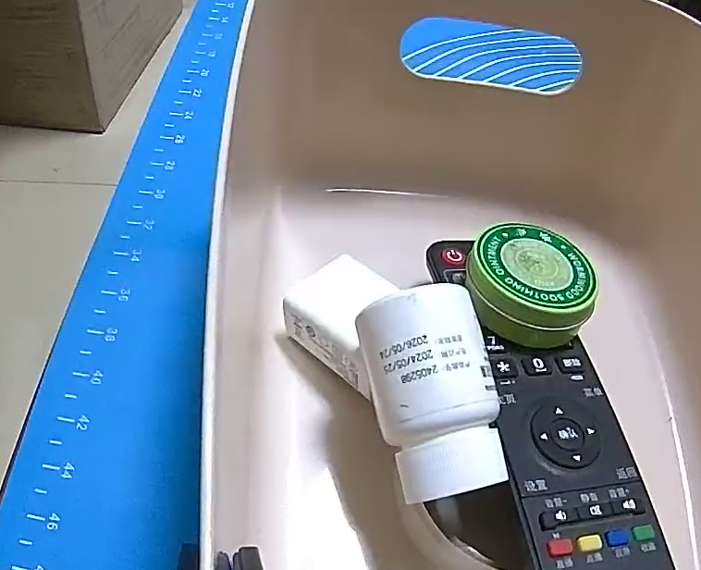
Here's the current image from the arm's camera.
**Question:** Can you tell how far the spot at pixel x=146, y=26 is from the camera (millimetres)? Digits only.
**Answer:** 1055

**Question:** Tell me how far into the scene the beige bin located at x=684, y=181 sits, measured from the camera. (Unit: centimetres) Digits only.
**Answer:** 28.6

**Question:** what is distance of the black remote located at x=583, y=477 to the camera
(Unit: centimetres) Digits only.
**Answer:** 20.5

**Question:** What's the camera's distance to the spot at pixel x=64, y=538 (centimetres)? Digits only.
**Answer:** 21.0

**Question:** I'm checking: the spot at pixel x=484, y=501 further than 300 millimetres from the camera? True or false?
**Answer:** false

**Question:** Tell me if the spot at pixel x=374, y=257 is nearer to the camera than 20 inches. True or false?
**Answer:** true

